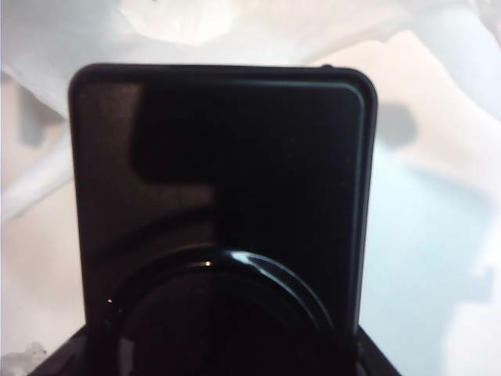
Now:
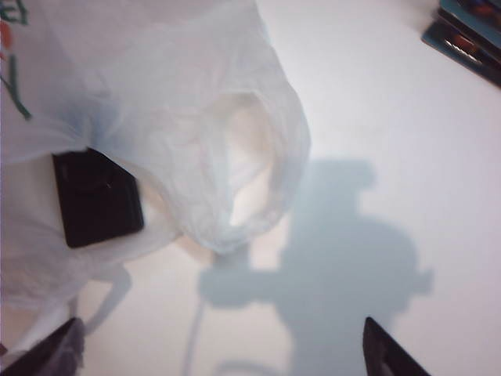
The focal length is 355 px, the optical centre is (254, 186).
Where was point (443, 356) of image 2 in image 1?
out of view
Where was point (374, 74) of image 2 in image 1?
out of view
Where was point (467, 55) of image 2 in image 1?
out of view
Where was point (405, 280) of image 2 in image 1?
out of view
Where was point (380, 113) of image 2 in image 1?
out of view
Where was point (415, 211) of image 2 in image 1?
out of view
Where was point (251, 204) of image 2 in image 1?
hidden
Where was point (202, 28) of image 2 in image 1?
out of view
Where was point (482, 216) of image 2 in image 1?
out of view
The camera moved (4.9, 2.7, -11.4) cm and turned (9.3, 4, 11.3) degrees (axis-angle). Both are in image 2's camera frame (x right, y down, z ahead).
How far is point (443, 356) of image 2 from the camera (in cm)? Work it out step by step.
Same point in image 1: out of view, so can't triangulate
Depth by eye ≈ 29.3 cm
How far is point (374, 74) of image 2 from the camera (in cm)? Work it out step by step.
Same point in image 1: out of view, so can't triangulate
Depth by eye ≈ 33.7 cm
